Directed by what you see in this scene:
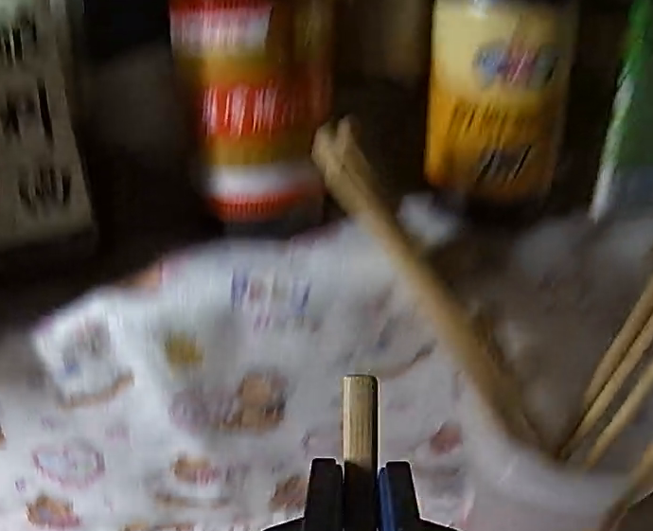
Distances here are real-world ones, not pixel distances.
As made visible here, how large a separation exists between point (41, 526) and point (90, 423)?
8.7cm

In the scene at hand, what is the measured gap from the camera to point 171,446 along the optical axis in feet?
0.831

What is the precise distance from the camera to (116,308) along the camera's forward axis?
21.7 centimetres

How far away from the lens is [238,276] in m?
0.231

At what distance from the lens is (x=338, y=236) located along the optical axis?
247 millimetres

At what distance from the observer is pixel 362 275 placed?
9.30 inches

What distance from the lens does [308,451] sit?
27.6cm

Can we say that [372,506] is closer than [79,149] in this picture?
Yes

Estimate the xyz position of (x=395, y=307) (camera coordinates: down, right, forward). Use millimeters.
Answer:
(17, 29, 243)

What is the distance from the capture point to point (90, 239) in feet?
0.856

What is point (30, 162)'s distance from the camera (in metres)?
0.237

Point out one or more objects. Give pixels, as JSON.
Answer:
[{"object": "white cup", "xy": [544, 490]}]

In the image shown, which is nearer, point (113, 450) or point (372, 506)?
point (372, 506)

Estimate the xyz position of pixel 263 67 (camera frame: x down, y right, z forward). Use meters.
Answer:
(-0.078, -0.025, 0.219)

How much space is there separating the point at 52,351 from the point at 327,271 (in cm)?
11.6

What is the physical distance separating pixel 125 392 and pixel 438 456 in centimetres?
14.9

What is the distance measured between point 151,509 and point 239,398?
87 millimetres
